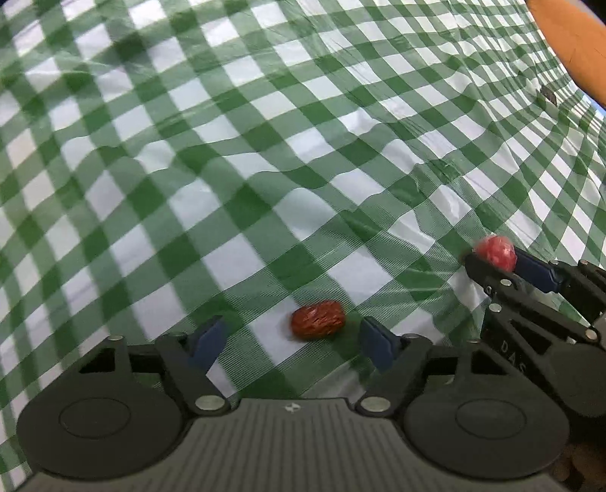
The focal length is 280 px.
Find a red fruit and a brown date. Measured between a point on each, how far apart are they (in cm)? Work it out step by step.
Red fruit: at (497, 250), depth ≈ 15.5 cm
Brown date: at (318, 320), depth ≈ 15.3 cm
Gap in the image plane ≈ 13.0 cm
Depth gap = 15.5 - 15.3 = 0.2 cm
Total distance = sqrt(gap in the image plane^2 + depth gap^2) = sqrt(13.0^2 + 0.2^2) = 13.0 cm
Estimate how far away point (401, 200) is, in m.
0.20
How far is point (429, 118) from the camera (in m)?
0.25
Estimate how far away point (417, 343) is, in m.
0.09
